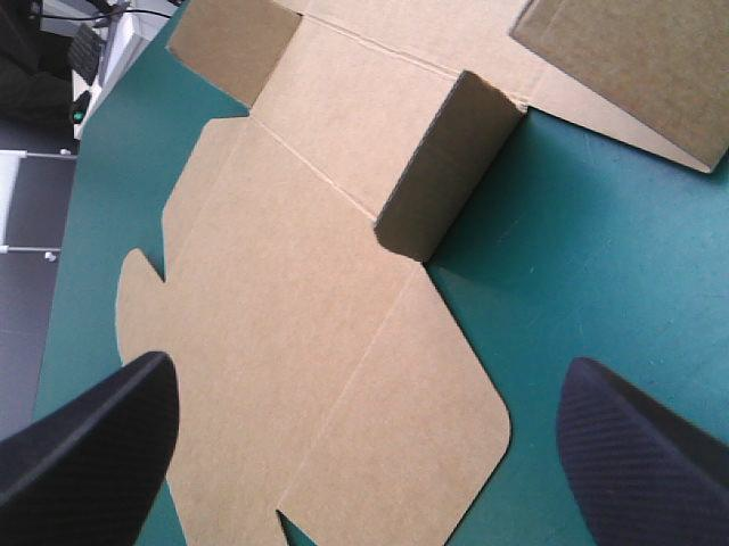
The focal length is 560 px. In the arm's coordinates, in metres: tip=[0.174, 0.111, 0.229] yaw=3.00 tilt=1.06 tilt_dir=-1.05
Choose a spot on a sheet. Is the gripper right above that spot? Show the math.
Sheet: at (297, 226)
Where the gripper would land: (647, 439)
Error right in the picture ≈ -0.226 m
Error up in the picture ≈ 0.159 m
Picture right, in the arm's axes = (cos(yaw), sin(yaw)) = (cos(3.00), sin(3.00)) = (-0.990, 0.141)
Picture up, in the arm's axes = (-sin(yaw), cos(yaw)) = (-0.141, -0.990)
Move = error right × picture right + error up × picture up = -0.226 × (-0.990, 0.141) + 0.159 × (-0.141, -0.990) = (0.201, -0.189) m
Goal = tip + move = (0.174, 0.111) + (0.201, -0.189) = (0.375, -0.078) m
Distance to move = √(0.201² + (-0.189)²) = 0.276 m
Lined up (within 0.02 m)? 0.276 ≥ 0.02, so no
